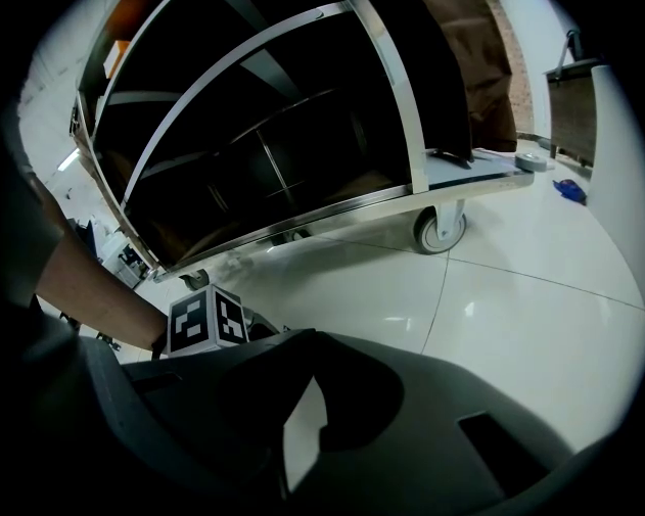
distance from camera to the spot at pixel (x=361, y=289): 32 cm.
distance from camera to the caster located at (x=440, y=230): 26 cm.
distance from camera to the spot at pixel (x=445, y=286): 25 cm.
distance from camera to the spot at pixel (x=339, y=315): 29 cm.
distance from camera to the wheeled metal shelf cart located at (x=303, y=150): 49 cm.
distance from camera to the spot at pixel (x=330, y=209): 23 cm.
